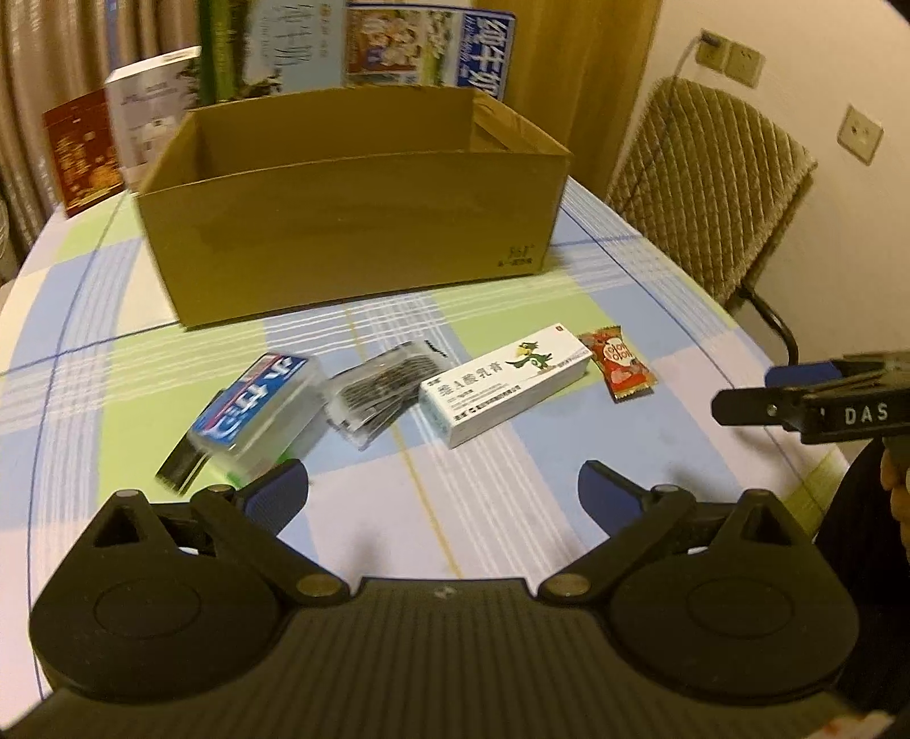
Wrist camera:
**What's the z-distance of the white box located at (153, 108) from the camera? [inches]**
The camera is 15.0 in from the white box located at (153, 108).

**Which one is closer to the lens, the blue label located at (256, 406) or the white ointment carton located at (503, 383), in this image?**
That's the blue label.

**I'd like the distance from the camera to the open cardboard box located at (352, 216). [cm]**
Maybe 28.4 cm.

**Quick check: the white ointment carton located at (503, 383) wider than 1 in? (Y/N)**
Y

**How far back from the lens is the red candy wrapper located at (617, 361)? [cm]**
Somewhere near 30.8 cm.

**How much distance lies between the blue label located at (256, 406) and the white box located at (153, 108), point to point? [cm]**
~47.8 cm

